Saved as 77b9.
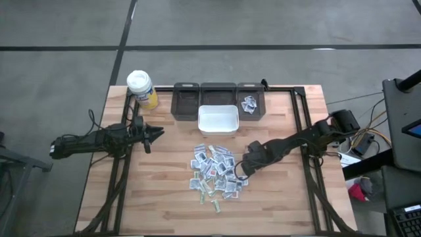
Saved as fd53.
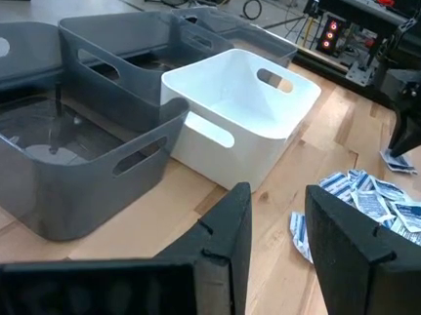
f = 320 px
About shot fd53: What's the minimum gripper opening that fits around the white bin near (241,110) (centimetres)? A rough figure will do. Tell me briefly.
Around 14 cm, I'd say.

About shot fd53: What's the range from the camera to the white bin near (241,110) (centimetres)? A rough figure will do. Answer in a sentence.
The camera is 48 cm from the white bin near (241,110).

